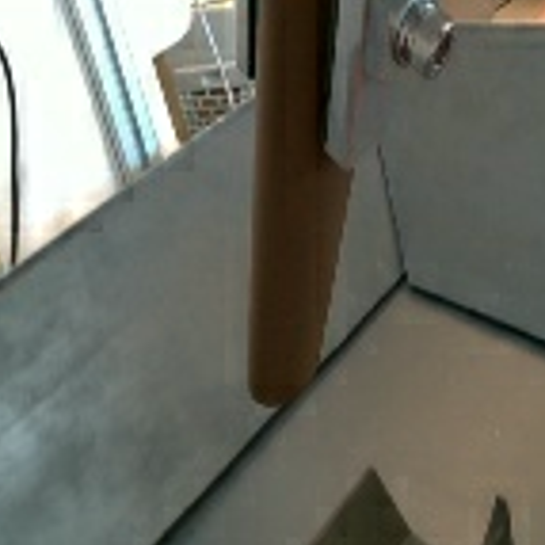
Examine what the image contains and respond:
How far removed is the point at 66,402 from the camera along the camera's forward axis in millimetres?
472

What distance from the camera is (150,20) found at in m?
0.62

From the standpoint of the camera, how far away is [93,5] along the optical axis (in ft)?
1.90

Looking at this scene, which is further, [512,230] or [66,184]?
[66,184]

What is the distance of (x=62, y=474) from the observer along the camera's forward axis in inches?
17.92

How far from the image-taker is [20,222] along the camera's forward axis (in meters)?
0.59

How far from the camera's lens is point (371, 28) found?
10.7 cm

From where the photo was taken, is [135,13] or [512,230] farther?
[135,13]

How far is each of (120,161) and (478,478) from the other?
0.41 m

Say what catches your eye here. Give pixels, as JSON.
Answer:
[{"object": "cable", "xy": [17, 116]}]

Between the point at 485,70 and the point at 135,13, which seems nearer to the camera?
the point at 485,70

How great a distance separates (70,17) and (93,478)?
1.099 ft

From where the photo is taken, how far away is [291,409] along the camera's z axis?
524 mm

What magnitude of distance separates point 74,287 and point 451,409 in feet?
1.03

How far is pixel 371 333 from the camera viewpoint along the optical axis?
558mm

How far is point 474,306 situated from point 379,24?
1.489 ft

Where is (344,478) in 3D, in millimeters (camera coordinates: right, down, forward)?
(54, 115, 457)

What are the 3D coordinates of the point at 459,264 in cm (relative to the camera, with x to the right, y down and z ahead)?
(17.1, -0.6, 54.6)
